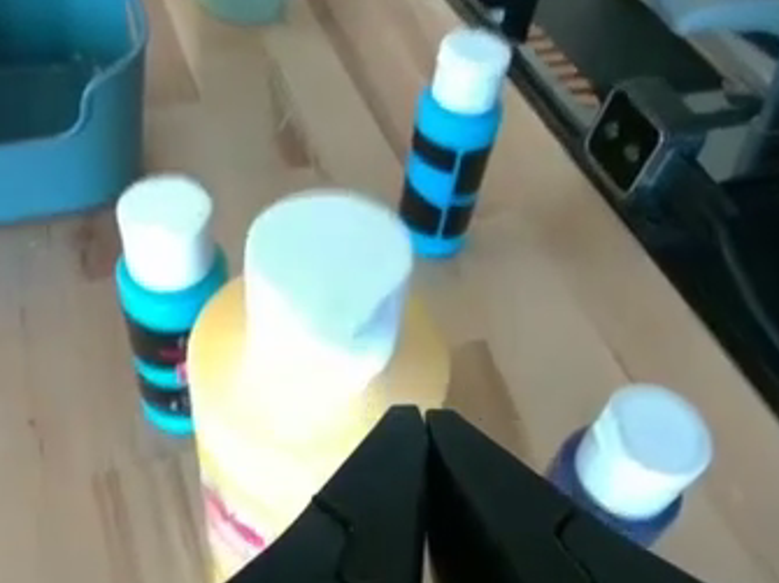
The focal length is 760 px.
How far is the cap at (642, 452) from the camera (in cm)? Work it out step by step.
Actual span ≈ 2.5 cm
Opposite edges: (601, 414), (683, 490)
Span in pixels = sqrt((683 - 601)^2 + (490 - 414)^2) = 112 px
Depth = focal length * actual span / span in pixels = 760 * 2.5 / 112 = 17.0 cm
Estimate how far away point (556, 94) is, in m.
0.45
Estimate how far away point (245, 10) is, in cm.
45.7
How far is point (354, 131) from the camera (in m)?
0.41
